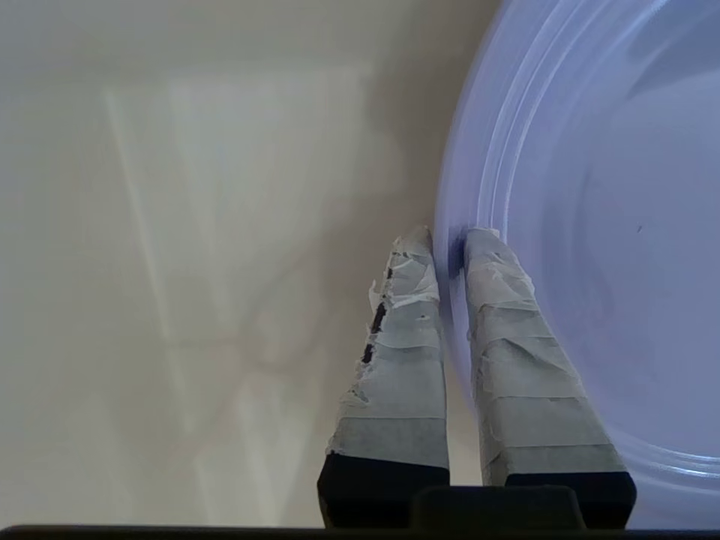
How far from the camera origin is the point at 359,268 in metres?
0.146

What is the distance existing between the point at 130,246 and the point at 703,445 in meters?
0.208

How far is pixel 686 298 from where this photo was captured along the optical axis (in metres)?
0.152

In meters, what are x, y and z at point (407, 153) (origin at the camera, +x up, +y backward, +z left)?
(0.032, -0.135, -0.014)

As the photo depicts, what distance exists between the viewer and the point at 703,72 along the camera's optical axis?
0.130 metres

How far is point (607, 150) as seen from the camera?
0.460ft

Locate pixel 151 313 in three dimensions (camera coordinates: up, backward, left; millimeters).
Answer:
(-14, -157, 64)

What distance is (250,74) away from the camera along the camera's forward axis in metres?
0.130

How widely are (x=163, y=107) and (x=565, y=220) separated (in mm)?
121

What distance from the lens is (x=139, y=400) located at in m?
0.168

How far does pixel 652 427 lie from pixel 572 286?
0.065m

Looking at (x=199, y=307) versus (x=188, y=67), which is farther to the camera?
(x=199, y=307)

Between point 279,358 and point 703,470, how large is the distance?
0.522 ft

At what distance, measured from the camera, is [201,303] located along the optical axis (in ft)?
0.504

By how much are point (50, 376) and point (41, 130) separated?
79 millimetres

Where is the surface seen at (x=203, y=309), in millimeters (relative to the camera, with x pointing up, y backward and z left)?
(-12, -154, 47)

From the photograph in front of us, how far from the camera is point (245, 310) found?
153 mm

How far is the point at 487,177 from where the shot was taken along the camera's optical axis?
0.445ft

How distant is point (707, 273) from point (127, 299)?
0.185 m

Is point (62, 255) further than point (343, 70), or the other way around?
point (62, 255)
